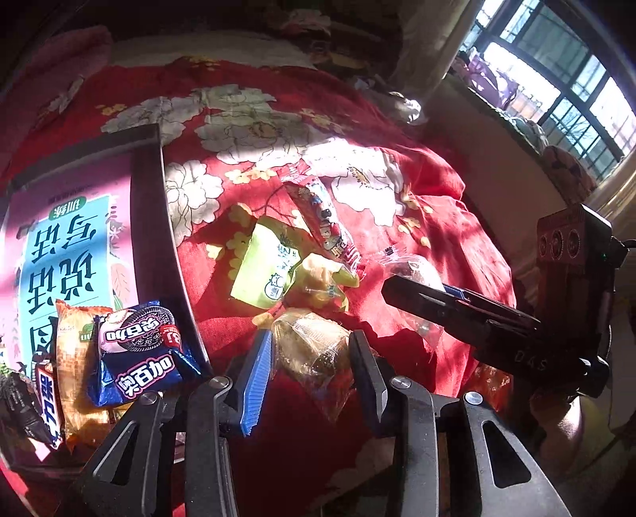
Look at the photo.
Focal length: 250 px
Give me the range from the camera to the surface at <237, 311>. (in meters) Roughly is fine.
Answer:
0.17 m
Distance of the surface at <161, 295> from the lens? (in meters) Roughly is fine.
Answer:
0.15 m
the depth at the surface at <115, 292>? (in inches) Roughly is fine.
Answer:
5 in
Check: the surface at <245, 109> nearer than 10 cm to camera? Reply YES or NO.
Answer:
NO
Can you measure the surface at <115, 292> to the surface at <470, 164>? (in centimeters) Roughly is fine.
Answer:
176 cm
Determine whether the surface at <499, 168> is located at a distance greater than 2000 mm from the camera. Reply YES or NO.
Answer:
NO
